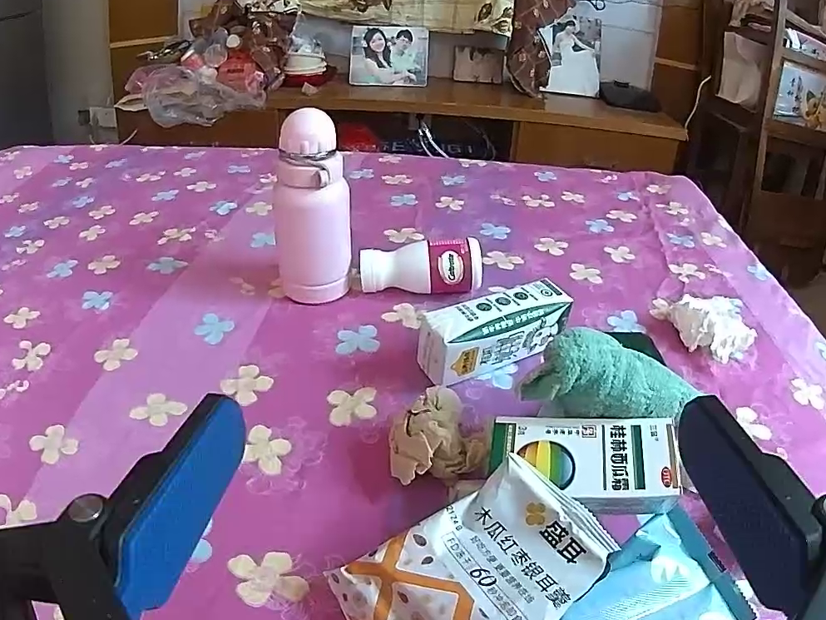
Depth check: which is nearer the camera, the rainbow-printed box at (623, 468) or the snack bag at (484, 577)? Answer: Of the snack bag at (484, 577) and the rainbow-printed box at (623, 468), the one nearer the lens is the snack bag.
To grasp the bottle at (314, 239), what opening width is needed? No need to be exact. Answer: The real width of the bottle at (314, 239) is roughly 0.06m.
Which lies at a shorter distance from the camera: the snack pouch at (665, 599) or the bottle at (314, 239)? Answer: Between the snack pouch at (665, 599) and the bottle at (314, 239), the one closer to the camera is the snack pouch.
